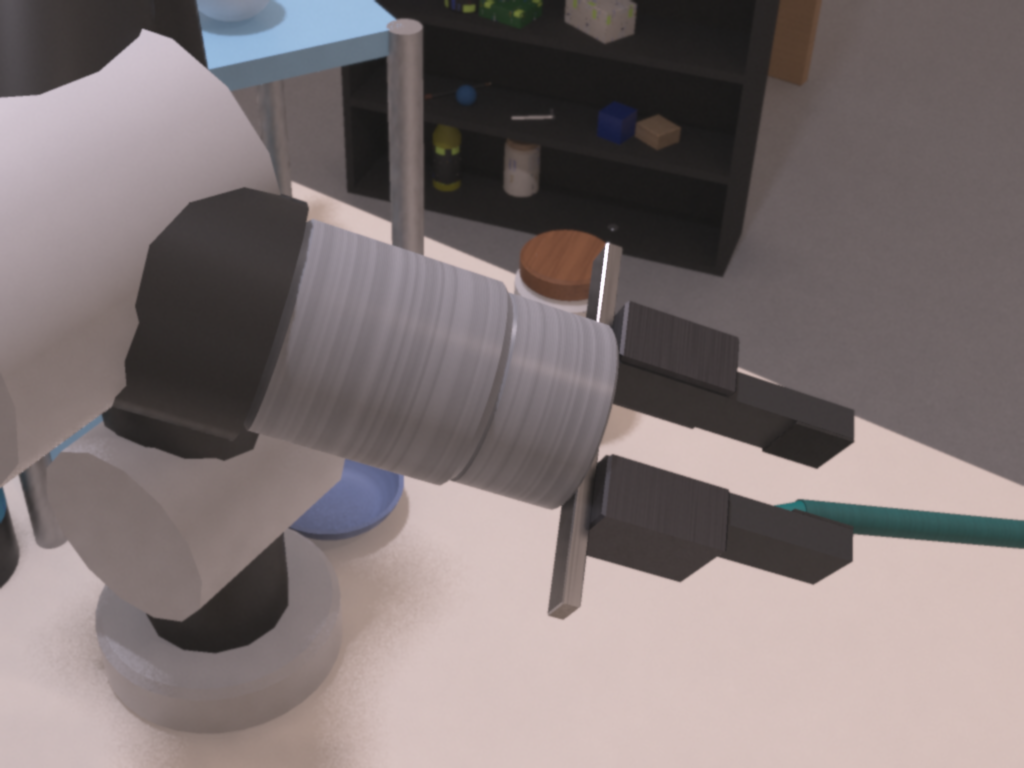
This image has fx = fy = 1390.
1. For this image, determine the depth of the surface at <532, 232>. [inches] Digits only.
108.6
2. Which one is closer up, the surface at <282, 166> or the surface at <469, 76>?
surface at <282, 166>
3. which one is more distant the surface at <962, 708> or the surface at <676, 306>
surface at <676, 306>
